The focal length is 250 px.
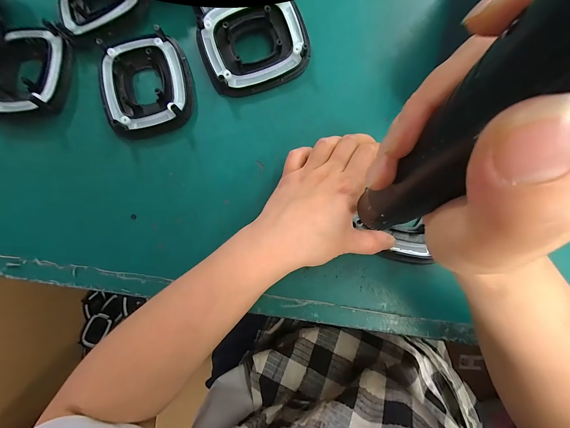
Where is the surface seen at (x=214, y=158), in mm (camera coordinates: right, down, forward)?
(-75, -58, 261)

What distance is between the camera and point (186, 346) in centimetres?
19.0

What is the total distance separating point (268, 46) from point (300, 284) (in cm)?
25.2

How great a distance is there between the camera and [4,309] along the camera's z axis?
2.222ft

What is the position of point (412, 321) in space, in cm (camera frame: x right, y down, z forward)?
(12.3, 10.4, 23.9)

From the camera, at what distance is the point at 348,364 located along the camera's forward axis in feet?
1.092

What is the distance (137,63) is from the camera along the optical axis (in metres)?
0.265

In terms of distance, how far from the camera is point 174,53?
0.874 feet

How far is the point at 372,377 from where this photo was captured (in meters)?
0.292

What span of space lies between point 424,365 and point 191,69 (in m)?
0.469

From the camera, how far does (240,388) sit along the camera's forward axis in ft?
1.033

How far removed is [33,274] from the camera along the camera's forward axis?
0.251 metres

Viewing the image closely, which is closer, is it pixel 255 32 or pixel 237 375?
pixel 255 32

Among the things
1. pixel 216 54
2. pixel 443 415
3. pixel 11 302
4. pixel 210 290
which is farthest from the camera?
pixel 11 302

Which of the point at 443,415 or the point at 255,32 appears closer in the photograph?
the point at 255,32

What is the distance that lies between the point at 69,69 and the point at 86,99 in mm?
39

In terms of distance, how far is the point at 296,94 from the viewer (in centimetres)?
26.6

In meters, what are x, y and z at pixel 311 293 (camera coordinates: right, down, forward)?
(0.026, 0.078, 0.242)

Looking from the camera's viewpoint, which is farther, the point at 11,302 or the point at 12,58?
the point at 11,302

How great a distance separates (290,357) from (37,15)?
0.519 m

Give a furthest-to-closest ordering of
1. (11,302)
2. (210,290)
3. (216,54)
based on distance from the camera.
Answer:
(11,302), (216,54), (210,290)

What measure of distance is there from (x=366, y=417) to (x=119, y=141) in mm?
381

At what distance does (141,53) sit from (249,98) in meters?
0.124
